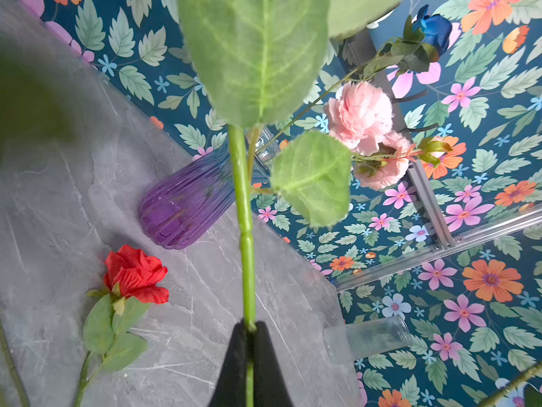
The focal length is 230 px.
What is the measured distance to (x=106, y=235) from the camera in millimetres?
288

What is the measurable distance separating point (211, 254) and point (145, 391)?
21.7 cm

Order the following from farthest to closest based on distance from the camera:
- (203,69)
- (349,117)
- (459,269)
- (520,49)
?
(459,269) > (520,49) > (349,117) > (203,69)

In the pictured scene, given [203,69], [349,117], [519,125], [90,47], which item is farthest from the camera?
[519,125]

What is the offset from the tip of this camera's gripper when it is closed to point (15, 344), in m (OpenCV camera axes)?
(-0.220, 0.066, 0.088)

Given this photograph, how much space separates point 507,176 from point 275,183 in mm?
817

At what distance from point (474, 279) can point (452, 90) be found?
540 millimetres

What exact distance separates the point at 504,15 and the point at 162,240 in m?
0.659

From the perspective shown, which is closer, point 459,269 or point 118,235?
point 118,235

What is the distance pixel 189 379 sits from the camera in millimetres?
296

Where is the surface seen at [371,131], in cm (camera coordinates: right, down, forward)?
(10.3, -7.0, 24.8)

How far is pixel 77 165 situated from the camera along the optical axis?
0.296m

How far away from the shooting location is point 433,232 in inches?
30.70

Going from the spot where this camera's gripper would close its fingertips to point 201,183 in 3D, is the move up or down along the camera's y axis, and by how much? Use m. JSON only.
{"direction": "up", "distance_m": 0.076}

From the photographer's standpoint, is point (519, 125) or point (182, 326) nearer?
point (182, 326)

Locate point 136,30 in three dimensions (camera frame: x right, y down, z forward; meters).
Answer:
(-0.242, -0.291, 0.391)

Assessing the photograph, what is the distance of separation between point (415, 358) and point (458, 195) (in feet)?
1.509

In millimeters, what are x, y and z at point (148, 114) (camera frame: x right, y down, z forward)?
(-272, -184, 483)

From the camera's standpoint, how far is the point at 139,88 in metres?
0.449

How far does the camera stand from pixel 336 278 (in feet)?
3.084

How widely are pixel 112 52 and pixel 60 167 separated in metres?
0.259

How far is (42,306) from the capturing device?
8.13 inches

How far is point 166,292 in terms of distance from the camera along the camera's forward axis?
26.9cm

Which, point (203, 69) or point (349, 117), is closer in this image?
point (203, 69)

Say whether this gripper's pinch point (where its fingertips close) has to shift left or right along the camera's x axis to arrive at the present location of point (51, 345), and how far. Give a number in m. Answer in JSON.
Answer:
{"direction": "left", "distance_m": 0.204}

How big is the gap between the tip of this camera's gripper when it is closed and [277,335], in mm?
448

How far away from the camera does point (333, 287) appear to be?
887 millimetres
